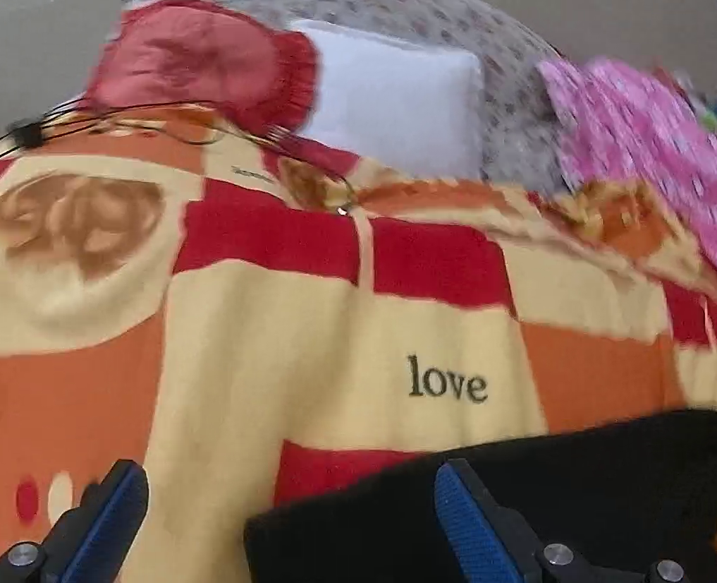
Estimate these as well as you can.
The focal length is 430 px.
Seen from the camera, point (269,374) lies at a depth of 20.1 cm.
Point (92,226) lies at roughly 33.2 cm from the camera.
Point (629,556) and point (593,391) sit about 14.3 cm from each other.
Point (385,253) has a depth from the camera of 29.2 cm.
